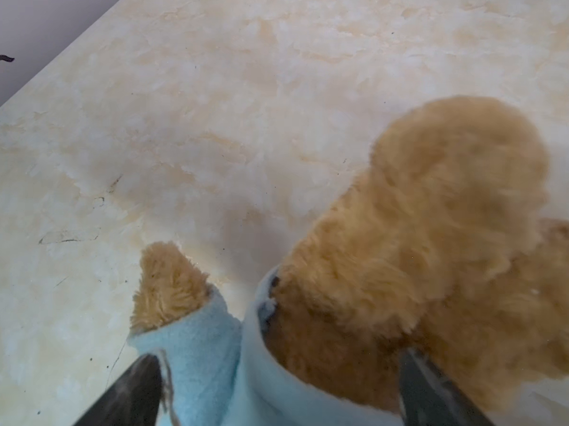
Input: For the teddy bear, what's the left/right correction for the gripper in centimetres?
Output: right 6.2
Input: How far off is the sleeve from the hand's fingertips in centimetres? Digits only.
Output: 6.2
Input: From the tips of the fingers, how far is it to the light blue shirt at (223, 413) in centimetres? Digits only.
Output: 6.3
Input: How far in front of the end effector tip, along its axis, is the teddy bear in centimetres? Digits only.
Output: 3.7
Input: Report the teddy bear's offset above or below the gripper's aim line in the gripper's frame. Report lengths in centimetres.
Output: up 0.4
